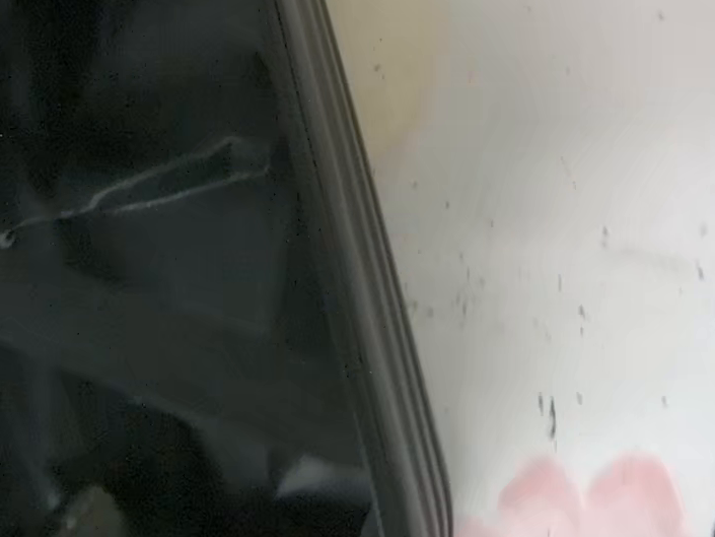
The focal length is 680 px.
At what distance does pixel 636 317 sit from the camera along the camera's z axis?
0.852ft

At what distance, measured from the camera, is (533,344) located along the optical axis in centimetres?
26.9

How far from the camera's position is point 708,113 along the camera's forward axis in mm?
258

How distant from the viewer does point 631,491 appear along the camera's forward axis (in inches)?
10.09

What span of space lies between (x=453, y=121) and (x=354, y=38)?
6.0 centimetres

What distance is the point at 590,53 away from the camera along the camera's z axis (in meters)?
0.272

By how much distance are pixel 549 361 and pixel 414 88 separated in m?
0.119

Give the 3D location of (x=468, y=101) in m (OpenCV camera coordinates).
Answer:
(0.048, -0.068, 0.284)

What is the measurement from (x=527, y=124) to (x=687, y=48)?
2.81 inches

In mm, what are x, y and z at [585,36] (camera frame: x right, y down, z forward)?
(98, -92, 273)

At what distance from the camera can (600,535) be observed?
258mm

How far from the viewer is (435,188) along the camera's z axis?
284 millimetres

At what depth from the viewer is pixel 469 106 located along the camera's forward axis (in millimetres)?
283

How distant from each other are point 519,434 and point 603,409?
0.107 ft

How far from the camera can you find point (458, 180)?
28.2cm

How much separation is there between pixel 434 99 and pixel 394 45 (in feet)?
0.102

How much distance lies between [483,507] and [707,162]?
15.0cm

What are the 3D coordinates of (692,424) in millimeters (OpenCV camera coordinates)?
(122, 51, 252)
